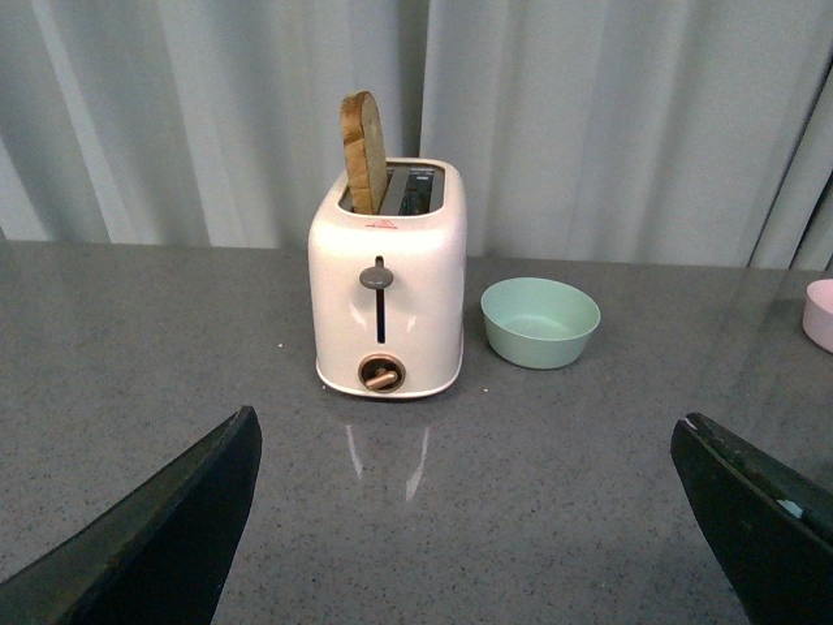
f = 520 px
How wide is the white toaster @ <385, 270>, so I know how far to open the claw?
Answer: Roughly 5 inches
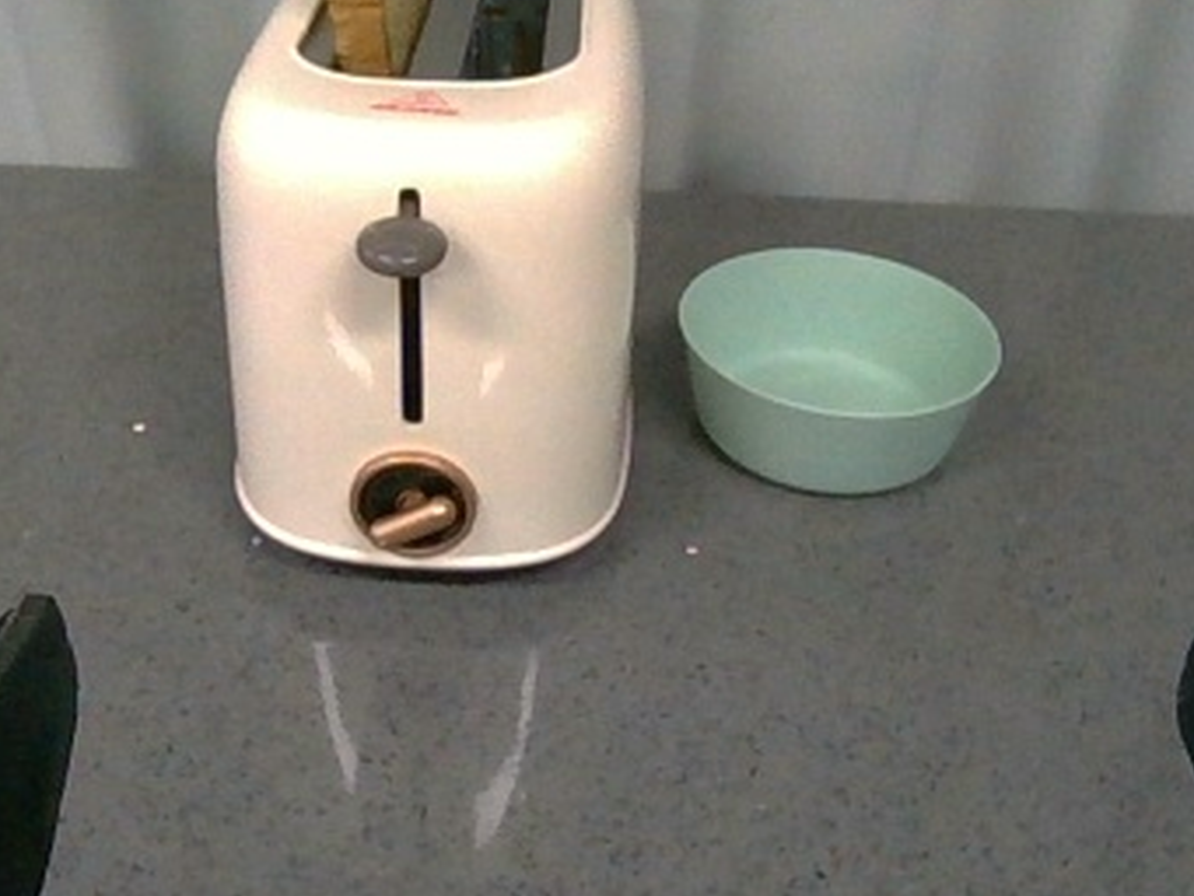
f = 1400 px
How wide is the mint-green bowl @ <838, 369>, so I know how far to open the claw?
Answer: Roughly 4 inches
